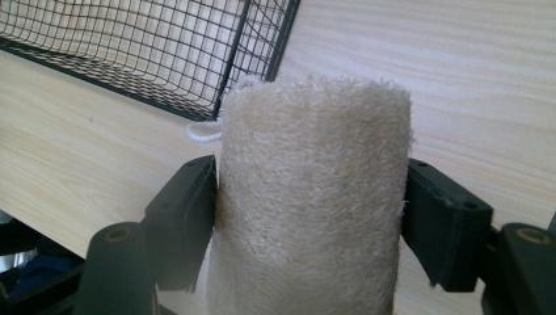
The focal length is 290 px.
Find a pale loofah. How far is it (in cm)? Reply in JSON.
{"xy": [303, 255], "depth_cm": 7.1}
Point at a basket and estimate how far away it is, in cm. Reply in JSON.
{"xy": [164, 50], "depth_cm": 26.2}
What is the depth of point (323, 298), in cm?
7.3
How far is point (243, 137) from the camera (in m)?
0.073
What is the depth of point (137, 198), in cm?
28.5
